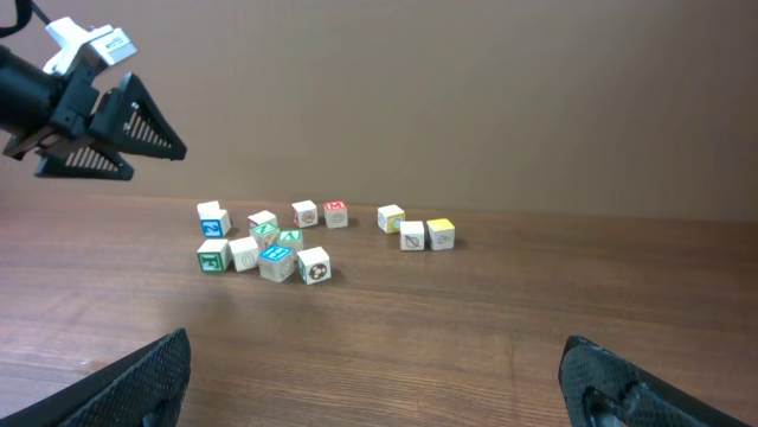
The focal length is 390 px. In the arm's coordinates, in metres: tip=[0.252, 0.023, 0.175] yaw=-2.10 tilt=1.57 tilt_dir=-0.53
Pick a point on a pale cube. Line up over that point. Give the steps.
Pale cube: at (243, 247)
Where the gripper would land: below the picture
Gap right in the picture ≈ -0.165 m
Gap up in the picture ≈ 0.333 m
Picture right, in the arm's axes = (cos(yaw), sin(yaw)) = (cos(-2.10), sin(-2.10)) = (-0.505, -0.863)
Picture up, in the arm's axes = (-sin(yaw), cos(yaw)) = (0.863, -0.505)
Move = gap right × picture right + gap up × picture up = -0.165 × (-0.505, -0.863) + 0.333 × (0.863, -0.505) = (0.371, -0.026) m
Target = tip + move = (0.252, 0.023) + (0.371, -0.026) = (0.623, -0.003) m
Distance to move = √(0.371² + (-0.026)²) = 0.372 m
Lined up already (within 0.02 m)? 0.372 ≥ 0.02, so no
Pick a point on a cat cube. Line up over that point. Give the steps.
Cat cube: at (214, 259)
Where the gripper would land: below the picture
Gap right in the picture ≈ -0.199 m
Gap up in the picture ≈ 0.326 m
Picture right, in the arm's axes = (cos(yaw), sin(yaw)) = (cos(-2.10), sin(-2.10)) = (-0.505, -0.863)
Picture up, in the arm's axes = (-sin(yaw), cos(yaw)) = (0.863, -0.505)
Move = gap right × picture right + gap up × picture up = -0.199 × (-0.505, -0.863) + 0.326 × (0.863, -0.505) = (0.382, 0.007) m
Target = tip + move = (0.252, 0.023) + (0.382, 0.007) = (0.634, 0.030) m
Distance to move = √(0.382² + 0.007²) = 0.382 m
Lined up already (within 0.02 m)? 0.382 ≥ 0.02, so no
